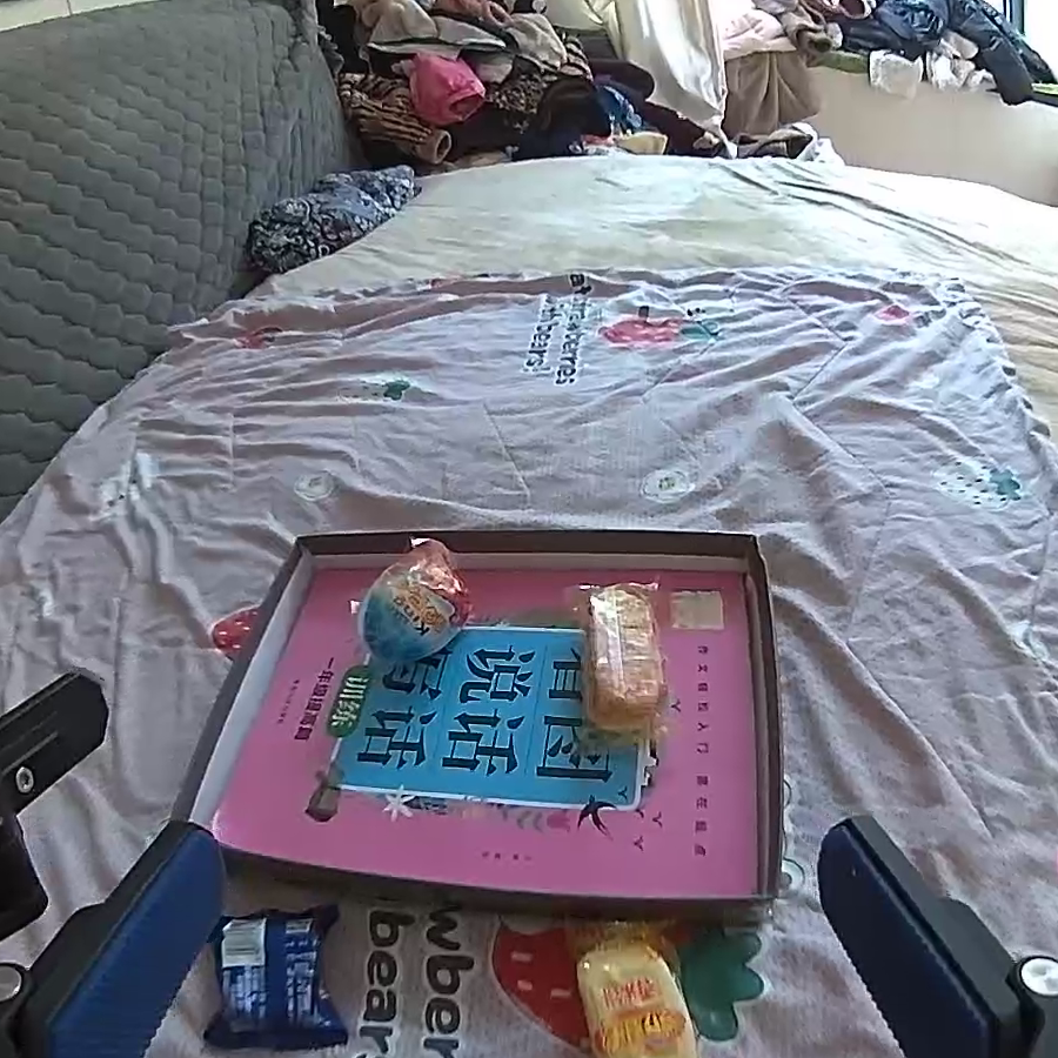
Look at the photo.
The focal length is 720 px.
(1) The wrapped cake bar — how wide is it in reality?
[a] 21 mm
[b] 42 mm
[c] 83 mm
[d] 164 mm
Solution: b
(2) How much distance lies between the blue snack packet at 281,978 and the shallow brown tray at 769,690, point to point?
[a] 167 mm
[b] 99 mm
[c] 476 mm
[d] 282 mm
Solution: d
(3) ok so the blue snack packet at 281,978 and the yellow snack packet at 640,1019, which one is further away from the camera in this shot
[a] the blue snack packet
[b] the yellow snack packet
Solution: a
(4) Could you tell me the width of the round wrapped snack?
[a] 141 mm
[b] 69 mm
Solution: b
(5) Please report the distance between the lens and the wrapped cake bar.
[a] 210 mm
[b] 376 mm
[c] 118 mm
[d] 671 mm
Solution: b
(6) Give me the direct distance from the yellow snack packet at 640,1019 to the wrapped cake bar at 624,661.
[a] 184 mm
[b] 361 mm
Solution: a
